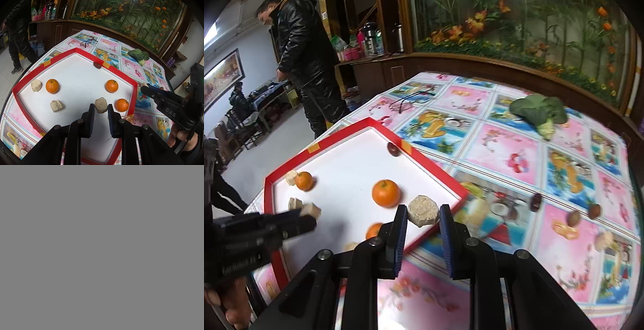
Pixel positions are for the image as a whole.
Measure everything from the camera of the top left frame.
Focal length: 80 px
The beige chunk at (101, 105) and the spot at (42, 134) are 11.2 centimetres apart.
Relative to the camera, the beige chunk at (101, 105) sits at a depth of 11.5 centimetres.
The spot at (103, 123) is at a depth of 15.5 centimetres.
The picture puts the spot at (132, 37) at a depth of 103.3 centimetres.
